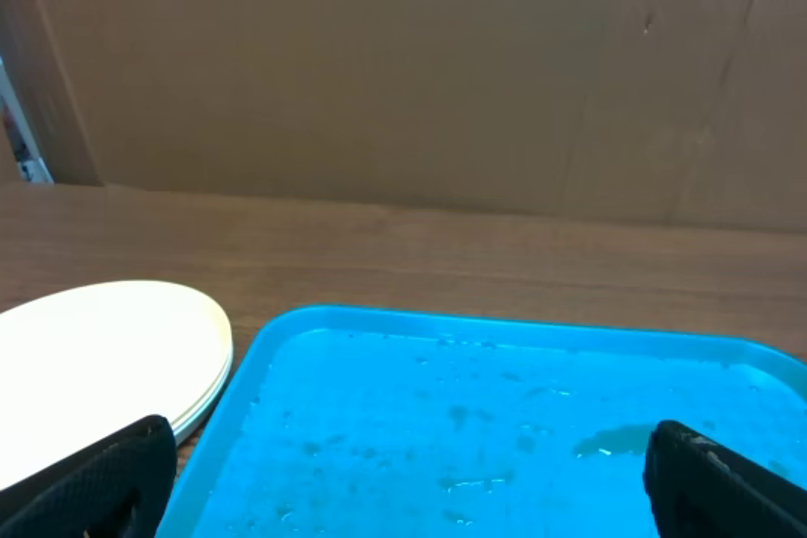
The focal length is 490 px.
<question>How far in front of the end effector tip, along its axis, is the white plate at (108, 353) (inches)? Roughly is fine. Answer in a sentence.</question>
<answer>The forward distance from the fingertips along the gripper's pointing direction to the white plate at (108, 353) is 8 inches.</answer>
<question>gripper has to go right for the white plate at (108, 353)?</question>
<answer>no</answer>
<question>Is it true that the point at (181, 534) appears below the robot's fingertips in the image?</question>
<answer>Yes.</answer>
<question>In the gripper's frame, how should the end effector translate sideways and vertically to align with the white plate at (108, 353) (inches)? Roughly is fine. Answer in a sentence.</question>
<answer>Move the gripper 8 inches to the left and 5 inches down.</answer>
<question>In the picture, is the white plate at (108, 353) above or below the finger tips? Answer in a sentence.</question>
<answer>The white plate at (108, 353) appears above the finger tips in the picture.</answer>
